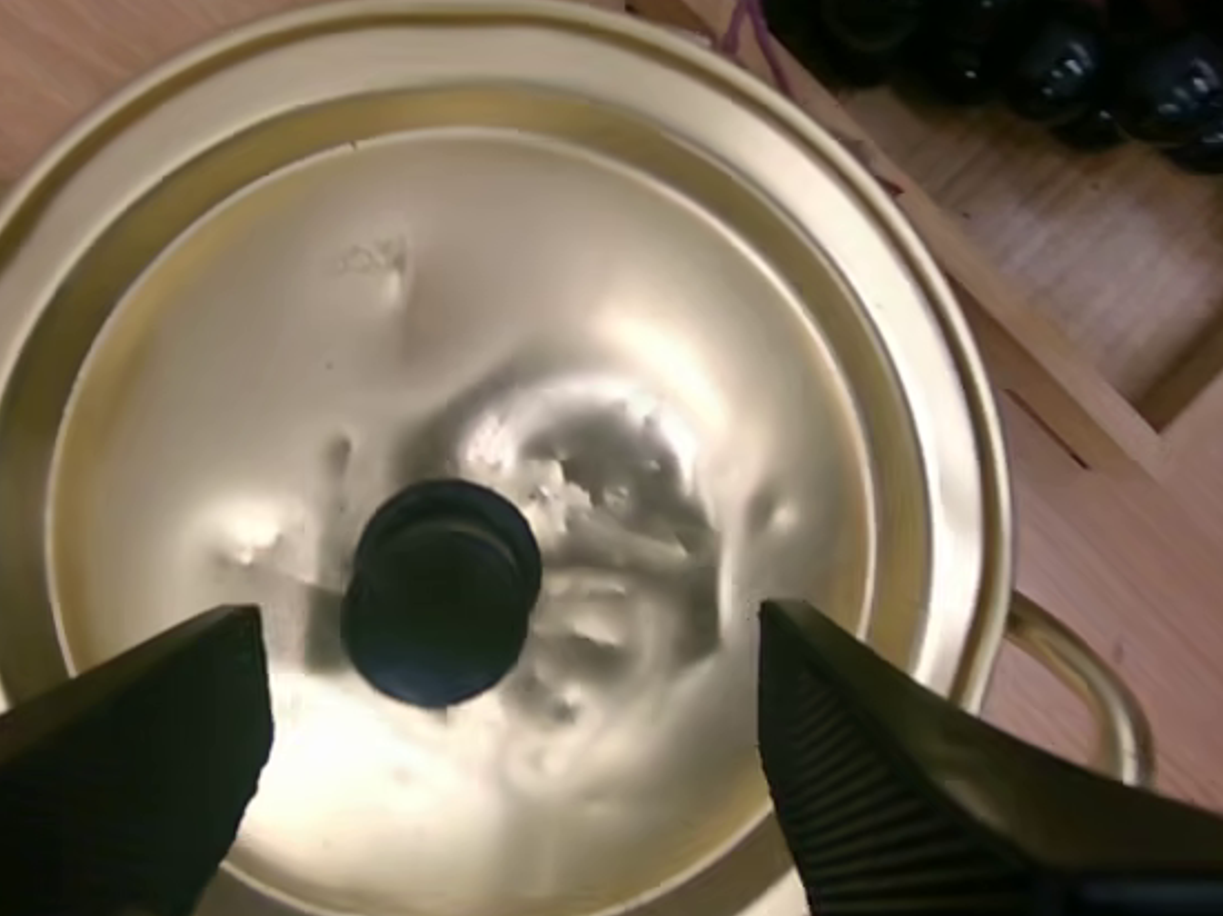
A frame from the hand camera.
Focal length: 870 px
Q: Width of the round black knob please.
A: Around 0.9 inches
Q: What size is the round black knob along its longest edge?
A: Around 1.3 inches
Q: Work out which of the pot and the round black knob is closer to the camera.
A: The round black knob
